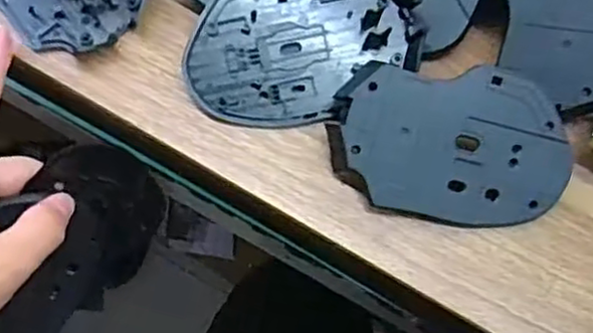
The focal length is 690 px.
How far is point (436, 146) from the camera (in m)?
0.33
